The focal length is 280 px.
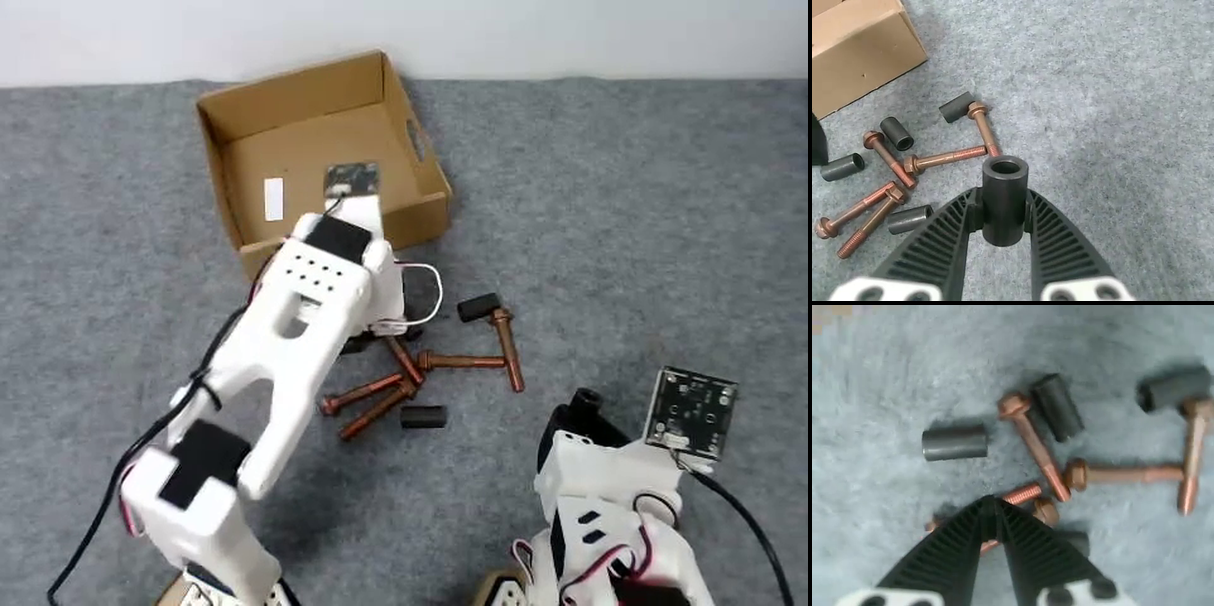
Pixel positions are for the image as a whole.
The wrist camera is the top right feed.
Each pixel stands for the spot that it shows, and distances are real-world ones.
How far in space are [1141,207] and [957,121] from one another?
18.6 centimetres

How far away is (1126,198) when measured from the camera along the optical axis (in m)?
0.23

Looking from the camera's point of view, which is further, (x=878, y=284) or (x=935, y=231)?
(x=935, y=231)

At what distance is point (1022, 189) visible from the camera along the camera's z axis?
121 millimetres

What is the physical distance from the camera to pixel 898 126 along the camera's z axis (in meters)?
0.28

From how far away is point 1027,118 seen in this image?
276mm

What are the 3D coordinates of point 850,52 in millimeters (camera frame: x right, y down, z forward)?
(-161, -94, 271)

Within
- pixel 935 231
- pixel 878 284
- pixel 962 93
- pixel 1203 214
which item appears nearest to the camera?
pixel 878 284

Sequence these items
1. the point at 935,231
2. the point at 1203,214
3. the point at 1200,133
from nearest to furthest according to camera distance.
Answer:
1. the point at 935,231
2. the point at 1203,214
3. the point at 1200,133

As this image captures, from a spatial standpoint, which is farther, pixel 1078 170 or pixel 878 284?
pixel 1078 170

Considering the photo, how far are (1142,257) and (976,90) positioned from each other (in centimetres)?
21.7

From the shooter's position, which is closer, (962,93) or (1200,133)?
(1200,133)

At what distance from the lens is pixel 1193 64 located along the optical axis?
0.27 meters

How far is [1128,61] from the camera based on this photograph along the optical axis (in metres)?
0.28

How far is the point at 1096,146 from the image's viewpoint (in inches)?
9.97

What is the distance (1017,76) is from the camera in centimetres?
29.8

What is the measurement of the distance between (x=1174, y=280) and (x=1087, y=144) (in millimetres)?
122

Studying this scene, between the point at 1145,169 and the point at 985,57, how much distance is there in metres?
0.20

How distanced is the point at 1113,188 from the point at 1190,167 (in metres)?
0.07

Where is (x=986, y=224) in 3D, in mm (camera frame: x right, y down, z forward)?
(-15, 34, 129)

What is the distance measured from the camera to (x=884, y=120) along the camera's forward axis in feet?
0.92

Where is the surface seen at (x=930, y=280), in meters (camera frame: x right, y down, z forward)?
(-0.025, 0.037, 0.081)

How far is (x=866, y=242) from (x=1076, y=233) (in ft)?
0.73
